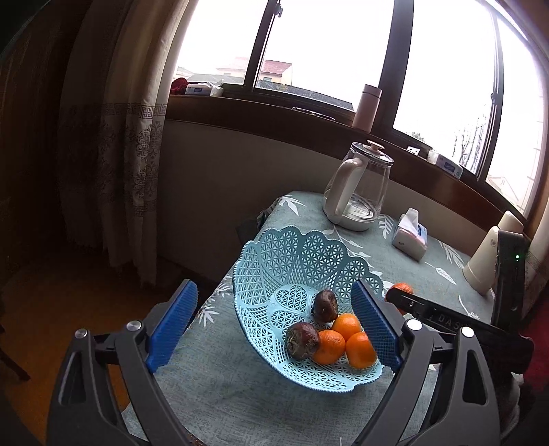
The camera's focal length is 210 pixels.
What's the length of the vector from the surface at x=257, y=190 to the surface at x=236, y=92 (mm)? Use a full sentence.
The real-world distance between the surface at x=257, y=190 and the surface at x=236, y=92 is approximately 422 mm.
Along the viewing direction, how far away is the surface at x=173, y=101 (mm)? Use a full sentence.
The distance from the camera to the surface at x=173, y=101 is 684 mm.
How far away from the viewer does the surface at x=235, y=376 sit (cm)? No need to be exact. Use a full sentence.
The estimated depth of the surface at x=235, y=376 from the camera is 16 cm.
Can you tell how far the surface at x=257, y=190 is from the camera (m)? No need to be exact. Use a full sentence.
The distance from the camera to the surface at x=257, y=190 is 0.75 m.
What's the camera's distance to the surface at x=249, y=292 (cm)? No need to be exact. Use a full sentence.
Looking through the camera, the surface at x=249, y=292 is about 22 cm away.
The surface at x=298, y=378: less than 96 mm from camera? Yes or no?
No.
